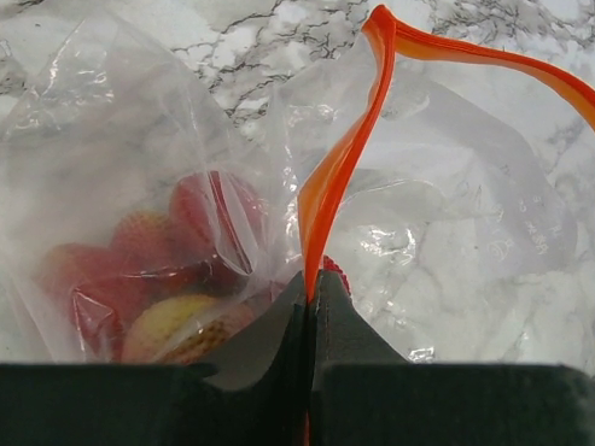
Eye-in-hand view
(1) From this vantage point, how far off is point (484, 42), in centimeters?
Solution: 37.3cm
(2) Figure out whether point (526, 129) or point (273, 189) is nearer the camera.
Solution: point (273, 189)
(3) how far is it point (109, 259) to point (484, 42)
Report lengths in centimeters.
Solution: 33.0cm
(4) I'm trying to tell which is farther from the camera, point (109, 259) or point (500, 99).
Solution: point (500, 99)
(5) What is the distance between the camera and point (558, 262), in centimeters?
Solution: 38.7cm
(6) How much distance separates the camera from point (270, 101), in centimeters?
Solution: 26.2cm
